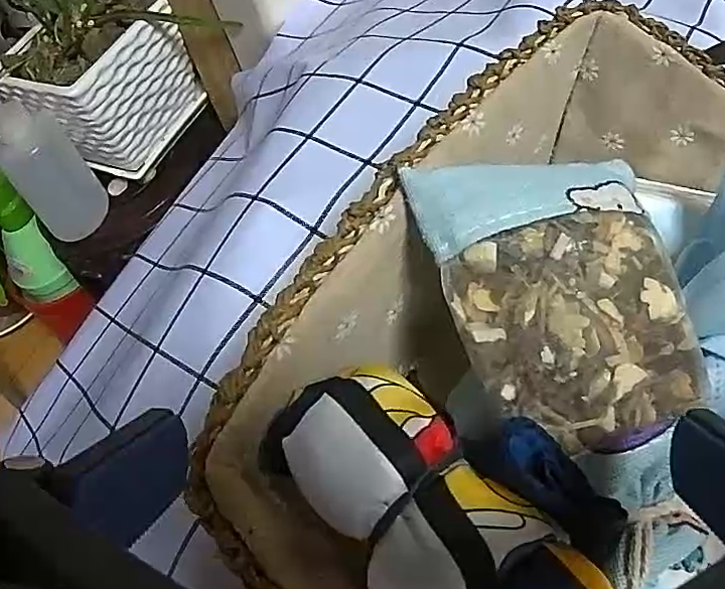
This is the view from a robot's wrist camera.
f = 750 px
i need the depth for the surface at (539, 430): The surface at (539, 430) sits 17.8 cm from the camera.
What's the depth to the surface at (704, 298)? The depth of the surface at (704, 298) is 20.5 cm.
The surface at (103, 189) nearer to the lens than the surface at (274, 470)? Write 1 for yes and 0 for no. 0
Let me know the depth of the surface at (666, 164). The surface at (666, 164) has a depth from the camera of 27.2 cm.
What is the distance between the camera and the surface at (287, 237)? The photo places the surface at (287, 237) at a depth of 31.3 cm.
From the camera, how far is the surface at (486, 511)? In camera coordinates, the surface at (486, 511) has a depth of 15.8 cm.
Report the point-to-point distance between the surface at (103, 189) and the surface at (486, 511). The straight-line distance between the surface at (103, 189) and the surface at (486, 511) is 52.8 cm.
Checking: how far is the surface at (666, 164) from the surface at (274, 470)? The distance of the surface at (666, 164) from the surface at (274, 470) is about 18.9 cm.
